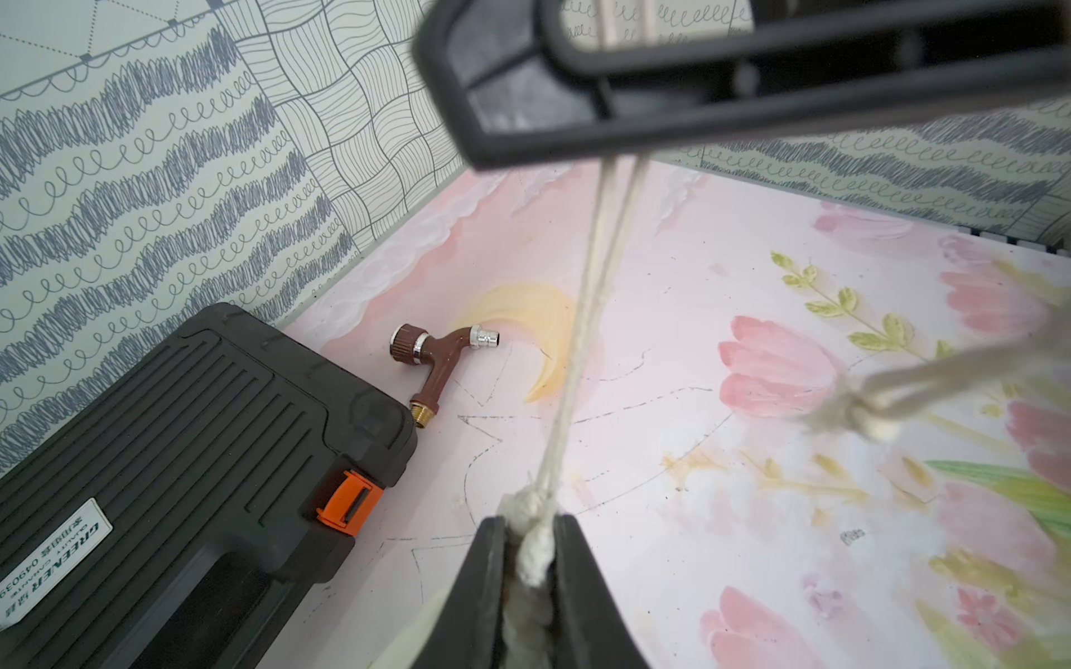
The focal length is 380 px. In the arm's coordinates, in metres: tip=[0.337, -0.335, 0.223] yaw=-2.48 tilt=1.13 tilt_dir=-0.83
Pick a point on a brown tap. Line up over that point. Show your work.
Brown tap: at (414, 347)
Where the gripper would land: (529, 538)
Error right in the image ≈ -0.152 m
Error up in the image ≈ 0.199 m
Image right, in the arm's axes = (cos(yaw), sin(yaw)) = (cos(-2.48), sin(-2.48)) = (-0.789, -0.614)
Image up, in the arm's axes = (-sin(yaw), cos(yaw)) = (0.614, -0.789)
Move = error right * image right + error up * image up = -0.152 * (-0.789, -0.614) + 0.199 * (0.614, -0.789) = (0.242, -0.064) m
Goal = tip + move = (0.337, -0.335) + (0.242, -0.064) = (0.579, -0.399) m
Distance to move = sqrt(0.242^2 + (-0.064)^2) = 0.250 m
Already lined up (within 0.02 m)? 0.250 >= 0.02, so no
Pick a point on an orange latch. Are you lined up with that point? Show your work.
Orange latch: at (358, 493)
Where the gripper would land: (529, 538)
Error right in the image ≈ -0.160 m
Error up in the image ≈ 0.061 m
Image right, in the arm's axes = (cos(yaw), sin(yaw)) = (cos(-2.48), sin(-2.48)) = (-0.789, -0.614)
Image up, in the arm's axes = (-sin(yaw), cos(yaw)) = (0.614, -0.789)
Move = error right * image right + error up * image up = -0.160 * (-0.789, -0.614) + 0.061 * (0.614, -0.789) = (0.164, 0.050) m
Goal = tip + move = (0.337, -0.335) + (0.164, 0.050) = (0.501, -0.285) m
Distance to move = sqrt(0.164^2 + 0.050^2) = 0.171 m
Lined up (within 0.02 m)? 0.171 >= 0.02, so no
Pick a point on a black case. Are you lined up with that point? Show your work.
Black case: at (210, 451)
Where the gripper would land: (529, 538)
Error right in the image ≈ -0.273 m
Error up in the image ≈ 0.087 m
Image right, in the arm's axes = (cos(yaw), sin(yaw)) = (cos(-2.48), sin(-2.48)) = (-0.789, -0.614)
Image up, in the arm's axes = (-sin(yaw), cos(yaw)) = (0.614, -0.789)
Move = error right * image right + error up * image up = -0.273 * (-0.789, -0.614) + 0.087 * (0.614, -0.789) = (0.269, 0.099) m
Goal = tip + move = (0.337, -0.335) + (0.269, 0.099) = (0.606, -0.236) m
Distance to move = sqrt(0.269^2 + 0.099^2) = 0.287 m
Lined up (within 0.02 m)? 0.287 >= 0.02, so no
